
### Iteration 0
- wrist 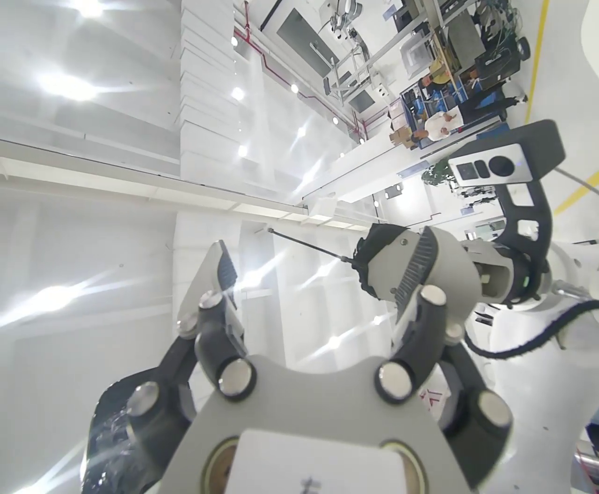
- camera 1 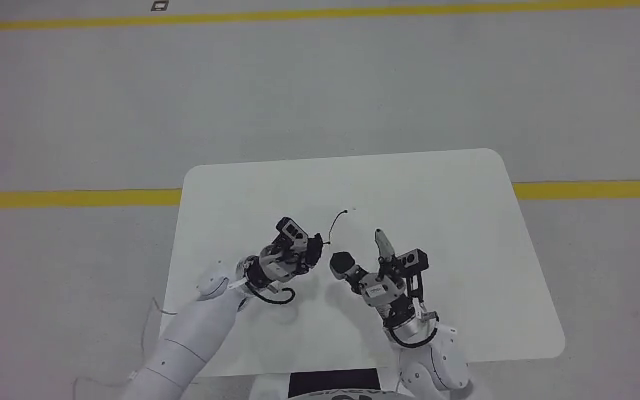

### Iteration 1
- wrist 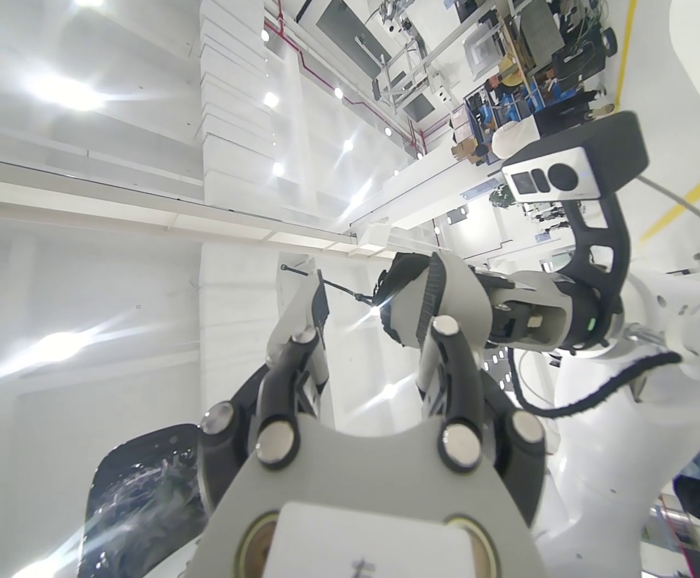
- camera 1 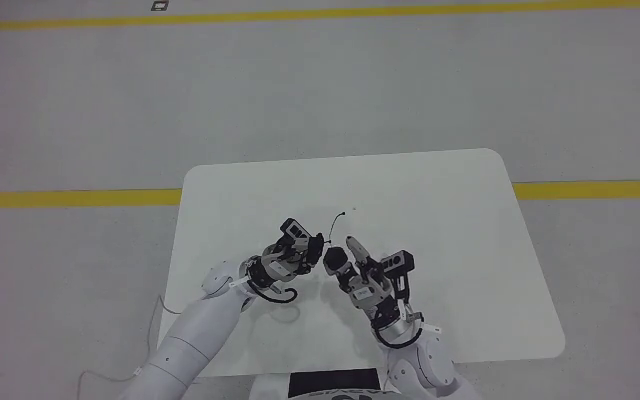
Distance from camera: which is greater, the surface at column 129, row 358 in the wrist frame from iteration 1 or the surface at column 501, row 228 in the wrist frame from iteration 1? the surface at column 501, row 228 in the wrist frame from iteration 1
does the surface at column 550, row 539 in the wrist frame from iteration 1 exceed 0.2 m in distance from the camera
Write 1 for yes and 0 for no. 1
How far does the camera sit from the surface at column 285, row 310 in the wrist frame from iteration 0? roughly 4.01 m
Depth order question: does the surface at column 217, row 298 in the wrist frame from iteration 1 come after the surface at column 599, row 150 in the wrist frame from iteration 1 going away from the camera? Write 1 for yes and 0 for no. 1
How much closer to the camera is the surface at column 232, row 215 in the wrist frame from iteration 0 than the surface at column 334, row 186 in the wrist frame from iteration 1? 1.85 m
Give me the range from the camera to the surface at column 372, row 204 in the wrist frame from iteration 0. roughly 7.43 m
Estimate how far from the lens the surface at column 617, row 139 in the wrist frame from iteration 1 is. roughly 0.13 m
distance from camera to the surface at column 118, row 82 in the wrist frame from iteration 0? roughly 3.42 m
